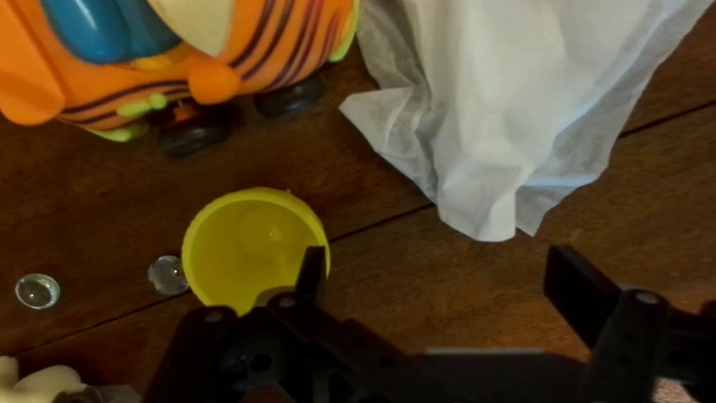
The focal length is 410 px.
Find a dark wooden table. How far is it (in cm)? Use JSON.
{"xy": [425, 302], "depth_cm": 21.9}
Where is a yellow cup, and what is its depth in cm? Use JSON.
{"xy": [245, 247], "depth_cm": 20.4}
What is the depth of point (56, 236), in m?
0.20
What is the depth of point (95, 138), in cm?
18.8
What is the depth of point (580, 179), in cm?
19.0
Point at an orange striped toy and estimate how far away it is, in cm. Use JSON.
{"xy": [245, 56], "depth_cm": 12.4}
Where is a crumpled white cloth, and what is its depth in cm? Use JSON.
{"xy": [492, 112], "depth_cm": 14.5}
